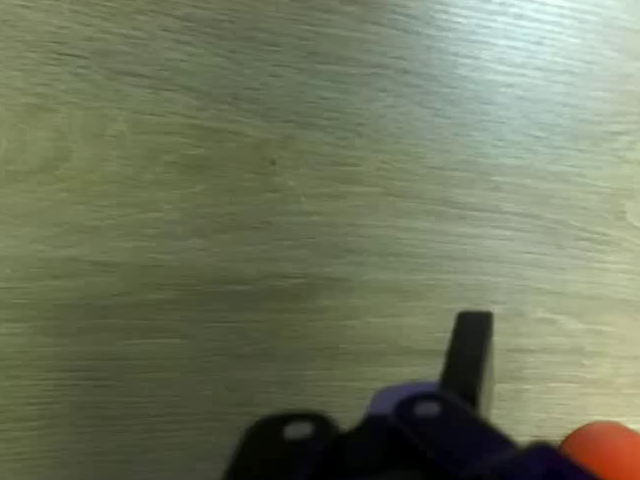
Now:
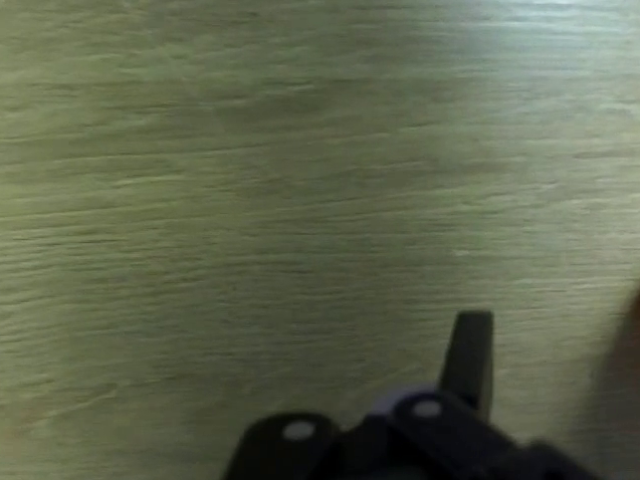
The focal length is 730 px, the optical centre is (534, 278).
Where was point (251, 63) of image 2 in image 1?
[258, 258]
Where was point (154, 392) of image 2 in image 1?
out of view
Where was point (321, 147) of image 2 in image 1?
[305, 327]
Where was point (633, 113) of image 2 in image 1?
[559, 321]
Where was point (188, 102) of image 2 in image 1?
[201, 284]
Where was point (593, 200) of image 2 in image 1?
[519, 385]
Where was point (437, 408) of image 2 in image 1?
on the gripper
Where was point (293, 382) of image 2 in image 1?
out of view
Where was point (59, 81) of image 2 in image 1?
[97, 259]
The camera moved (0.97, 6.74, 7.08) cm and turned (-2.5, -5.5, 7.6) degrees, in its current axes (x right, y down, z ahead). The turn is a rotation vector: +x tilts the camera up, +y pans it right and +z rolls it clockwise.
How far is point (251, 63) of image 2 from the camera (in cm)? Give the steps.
Match in image 1: (258, 258)
Lens distortion: small
Corrected for the turn = (258, 258) rotated by (2.5, 5.5, -7.6) degrees = (333, 258)
Shift in y = 258 - 63 = 195 px
Pixels from centre = 258 - 278 = -20 px
Depth = (focal length * move down - pixels from centre * move ahead) / shift = (730 * 6.74 - (-20) * 7.08) / 195 = (4920.2 - (-141.6)) / 195 = 5061.8 / 195 = 26.0 cm
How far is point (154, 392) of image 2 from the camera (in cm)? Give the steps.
Match in image 1: out of view, so can't triangulate
Depth by eye: about 27.8 cm
